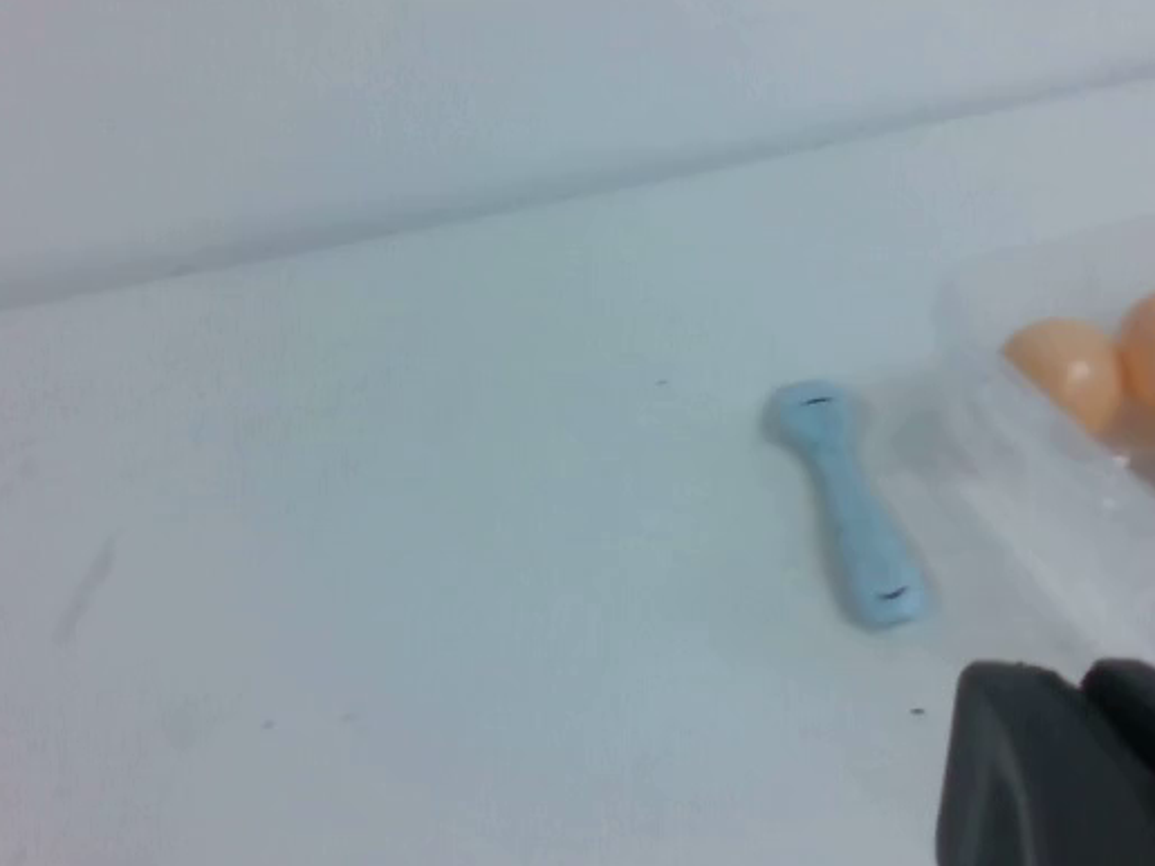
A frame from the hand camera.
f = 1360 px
(1) How wide is the egg @ (1068,357), so I know how far to open the claw in centimeters? Round it. Digits only.
Solution: 3
(2) If you measured the egg @ (1068,357) with a tape, what would you get along its longest side in centimeters? Round it. Digits only.
Solution: 4
(3) Distance of the egg @ (1068,357) from the lens in centimeters? Round it. Digits only.
Solution: 46
